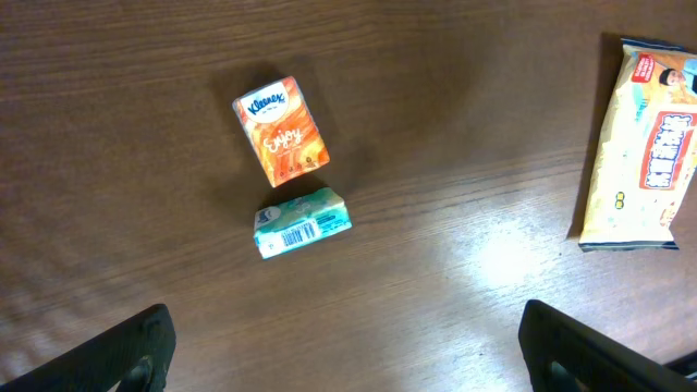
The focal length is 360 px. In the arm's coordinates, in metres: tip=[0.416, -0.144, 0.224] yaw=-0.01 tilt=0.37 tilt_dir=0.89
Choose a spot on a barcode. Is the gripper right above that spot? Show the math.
Barcode: at (298, 234)
Going straight down, the gripper lands at: (287, 191)
Gap right in the image ≈ 0.005 m
Gap up in the image ≈ -0.026 m
Image right, in the arm's axes = (cos(yaw), sin(yaw)) = (cos(-0.01), sin(-0.01)) = (1.000, -0.010)
Image up, in the arm's axes = (-sin(yaw), cos(yaw)) = (0.010, 1.000)
Move = gap right × image right + gap up × image up = 0.005 × (1.000, -0.010) + (-0.026) × (0.010, 1.000) = (0.005, -0.026) m
Goal = tip + move = (0.416, -0.144) + (0.005, -0.026) = (0.421, -0.170) m
Length of the move = √(0.005² + (-0.026)²) = 0.026 m
Lined up (within 0.02 m)? 0.026 ≥ 0.02, so no
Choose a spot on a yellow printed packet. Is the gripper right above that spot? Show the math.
Yellow printed packet: at (647, 151)
Going straight down, the gripper lands at: (287, 191)
Gap right in the image ≈ 0.385 m
Gap up in the image ≈ 0.036 m
Image right, in the arm's axes = (cos(yaw), sin(yaw)) = (cos(-0.01), sin(-0.01)) = (1.000, -0.010)
Image up, in the arm's axes = (-sin(yaw), cos(yaw)) = (0.010, 1.000)
Move = gap right × image right + gap up × image up = 0.385 × (1.000, -0.010) + 0.036 × (0.010, 1.000) = (0.385, 0.032) m
Goal = tip + move = (0.416, -0.144) + (0.385, 0.032) = (0.801, -0.112) m
Length of the move = √(0.385² + 0.032²) = 0.386 m
Lined up (within 0.02 m)? 0.386 ≥ 0.02, so no
